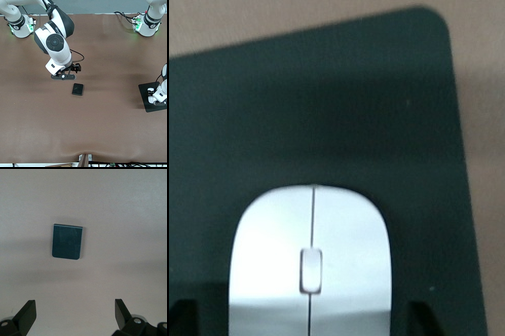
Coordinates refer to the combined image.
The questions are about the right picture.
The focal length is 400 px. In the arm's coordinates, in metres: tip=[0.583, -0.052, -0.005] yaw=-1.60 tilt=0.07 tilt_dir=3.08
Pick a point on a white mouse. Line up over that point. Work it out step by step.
White mouse: pixel (310, 296)
Going straight down, the gripper lands at: (302, 327)
Gap right in the image ≈ 0.005 m
Gap up in the image ≈ 0.026 m
Image right, in the arm's axes = (cos(yaw), sin(yaw)) = (cos(-1.60), sin(-1.60)) = (-0.029, -1.000)
Image up, in the arm's axes = (-sin(yaw), cos(yaw)) = (1.000, -0.029)
Move = gap right × image right + gap up × image up = 0.005 × (-0.029, -1.000) + 0.026 × (1.000, -0.029) = (0.026, -0.006) m
New position = tip + move = (0.583, -0.052) + (0.026, -0.006) = (0.609, -0.058) m
Distance to move = √(0.026² + (-0.006)²) = 0.027 m
Already lined up (within 0.02 m)? 0.027 ≥ 0.02, so no
